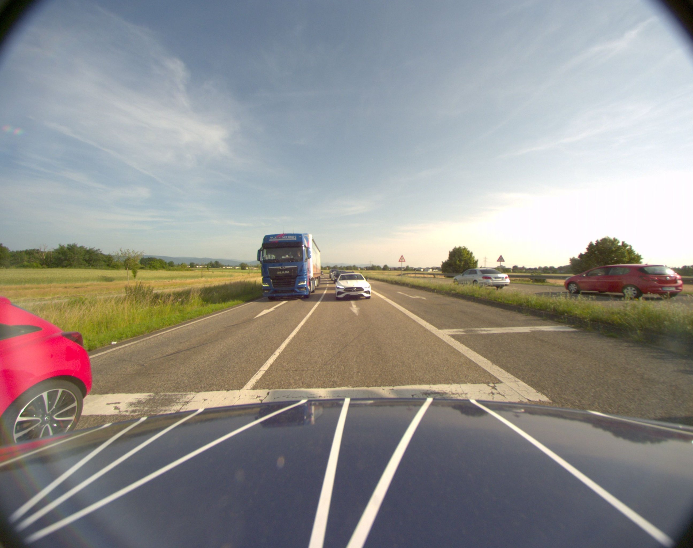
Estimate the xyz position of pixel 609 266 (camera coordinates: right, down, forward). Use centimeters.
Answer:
(2548, -97, 2372)

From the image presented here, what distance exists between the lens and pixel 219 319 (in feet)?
29.8

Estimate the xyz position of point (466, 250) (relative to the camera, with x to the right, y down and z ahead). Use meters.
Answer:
(19.65, -4.26, 40.12)

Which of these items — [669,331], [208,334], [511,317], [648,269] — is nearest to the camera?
[669,331]

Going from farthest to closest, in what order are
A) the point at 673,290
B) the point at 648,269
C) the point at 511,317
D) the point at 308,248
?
1. the point at 308,248
2. the point at 648,269
3. the point at 673,290
4. the point at 511,317

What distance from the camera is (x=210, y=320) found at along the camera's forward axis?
29.1ft

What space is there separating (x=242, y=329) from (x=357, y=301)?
21.0ft

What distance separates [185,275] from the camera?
55.9 m

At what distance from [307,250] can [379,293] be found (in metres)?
5.92

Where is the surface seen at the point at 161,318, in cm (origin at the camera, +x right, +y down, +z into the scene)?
(-736, 165, 960)

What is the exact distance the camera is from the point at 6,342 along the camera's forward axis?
2031 millimetres

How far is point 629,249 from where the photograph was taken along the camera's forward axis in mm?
24049

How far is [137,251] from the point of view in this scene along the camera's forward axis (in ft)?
96.6

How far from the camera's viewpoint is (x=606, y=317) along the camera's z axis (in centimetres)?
651

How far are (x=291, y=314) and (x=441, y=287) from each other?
1044 centimetres

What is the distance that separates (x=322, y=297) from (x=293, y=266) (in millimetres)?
3048

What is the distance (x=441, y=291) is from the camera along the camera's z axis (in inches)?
600

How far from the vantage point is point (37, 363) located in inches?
83.9

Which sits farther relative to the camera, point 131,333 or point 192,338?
point 131,333

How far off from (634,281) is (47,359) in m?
16.7

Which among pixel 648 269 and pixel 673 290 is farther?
pixel 648 269

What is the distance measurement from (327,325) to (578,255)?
1240 inches

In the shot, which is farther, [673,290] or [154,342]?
[673,290]
